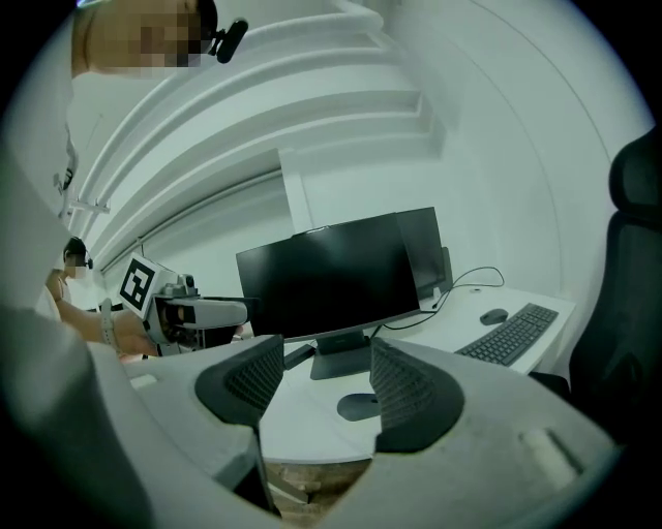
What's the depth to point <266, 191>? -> I'd estimate 1011 mm.
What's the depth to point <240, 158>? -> I'd estimate 798 mm.
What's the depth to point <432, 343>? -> I'd estimate 423 mm.
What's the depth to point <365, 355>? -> I'd estimate 463 mm.
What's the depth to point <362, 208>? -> I'd estimate 801 mm.
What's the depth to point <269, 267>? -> I'd estimate 478 mm.
